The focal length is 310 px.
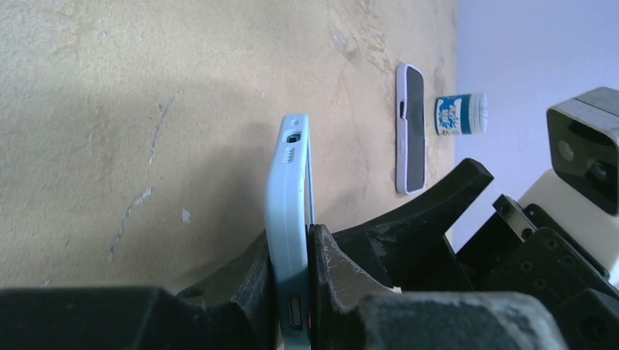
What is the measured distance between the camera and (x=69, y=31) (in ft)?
0.339

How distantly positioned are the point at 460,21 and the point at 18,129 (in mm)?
771

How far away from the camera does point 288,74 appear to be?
0.198 m

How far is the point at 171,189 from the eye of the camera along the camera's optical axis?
0.135m

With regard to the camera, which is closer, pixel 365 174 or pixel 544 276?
pixel 544 276

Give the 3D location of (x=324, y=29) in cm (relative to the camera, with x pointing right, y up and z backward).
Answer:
(0.8, 11.0, -23.1)

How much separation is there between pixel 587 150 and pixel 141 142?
0.188m

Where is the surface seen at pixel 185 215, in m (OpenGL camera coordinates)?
(-0.058, -0.017, -0.141)

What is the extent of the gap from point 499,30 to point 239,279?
0.749 meters

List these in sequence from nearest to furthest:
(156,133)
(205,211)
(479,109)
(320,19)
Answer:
(156,133) → (205,211) → (320,19) → (479,109)

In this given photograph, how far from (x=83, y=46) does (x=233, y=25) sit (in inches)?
2.90

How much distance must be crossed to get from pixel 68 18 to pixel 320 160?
6.28 inches

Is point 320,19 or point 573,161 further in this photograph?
point 320,19

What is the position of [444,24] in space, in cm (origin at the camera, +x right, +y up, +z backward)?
(22.8, 26.9, -54.5)

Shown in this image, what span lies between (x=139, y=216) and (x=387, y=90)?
28.0 cm

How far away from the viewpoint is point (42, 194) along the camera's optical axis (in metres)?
0.099

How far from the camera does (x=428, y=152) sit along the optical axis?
47.8cm

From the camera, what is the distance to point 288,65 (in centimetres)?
19.8

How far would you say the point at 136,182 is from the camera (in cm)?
12.3

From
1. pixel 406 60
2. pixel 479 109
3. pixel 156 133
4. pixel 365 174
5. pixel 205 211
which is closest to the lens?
pixel 156 133

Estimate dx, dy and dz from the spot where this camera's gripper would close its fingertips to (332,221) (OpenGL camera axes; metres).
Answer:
(0.022, -0.009, -0.100)

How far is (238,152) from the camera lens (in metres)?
0.166

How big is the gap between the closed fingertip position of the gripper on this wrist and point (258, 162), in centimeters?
5.1

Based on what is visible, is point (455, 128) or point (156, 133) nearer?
point (156, 133)

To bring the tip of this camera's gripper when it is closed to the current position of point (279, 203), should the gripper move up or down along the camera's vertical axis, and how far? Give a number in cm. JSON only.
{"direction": "up", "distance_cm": 1.7}

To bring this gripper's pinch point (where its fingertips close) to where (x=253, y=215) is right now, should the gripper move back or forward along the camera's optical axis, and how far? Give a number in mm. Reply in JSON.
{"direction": "forward", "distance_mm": 28}

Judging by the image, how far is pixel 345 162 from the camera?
0.263 metres
